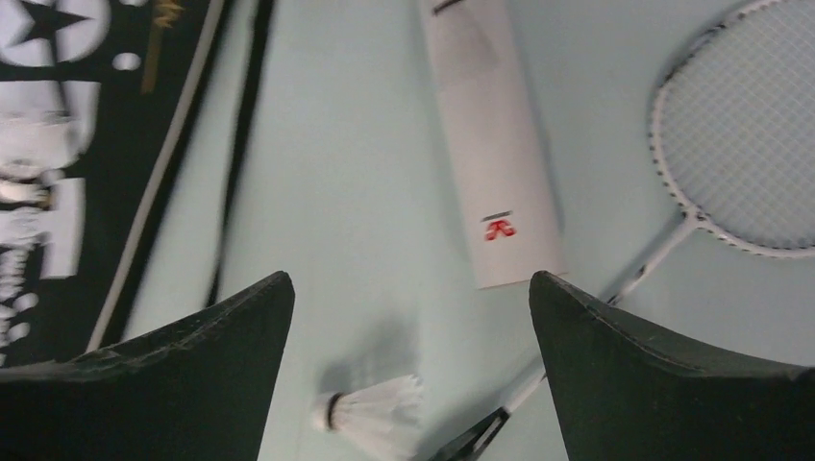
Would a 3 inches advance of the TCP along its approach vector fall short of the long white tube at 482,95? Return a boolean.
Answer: True
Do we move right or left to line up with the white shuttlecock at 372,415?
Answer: Left
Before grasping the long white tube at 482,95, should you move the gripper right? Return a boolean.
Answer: True
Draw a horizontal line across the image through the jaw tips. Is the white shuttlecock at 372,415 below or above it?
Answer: Below
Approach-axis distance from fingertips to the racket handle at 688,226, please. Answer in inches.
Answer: Around 5 inches
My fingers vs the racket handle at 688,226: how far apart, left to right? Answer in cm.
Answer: Right: 22 centimetres
